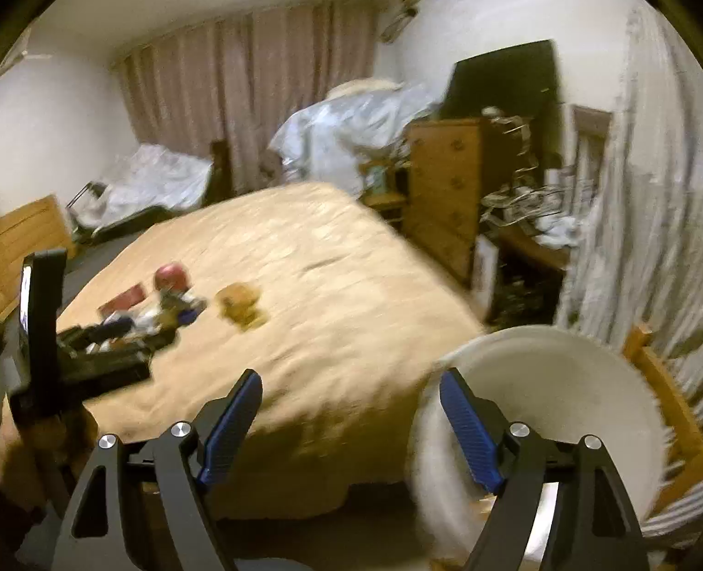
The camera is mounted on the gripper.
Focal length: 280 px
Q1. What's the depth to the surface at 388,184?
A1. Approximately 210.3 cm.

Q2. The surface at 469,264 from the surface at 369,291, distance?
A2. 105.2 cm

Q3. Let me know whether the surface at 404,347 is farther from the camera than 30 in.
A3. No

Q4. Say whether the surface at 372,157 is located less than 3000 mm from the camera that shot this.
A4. Yes

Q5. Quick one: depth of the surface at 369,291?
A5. Roughly 41.8 cm from the viewpoint.

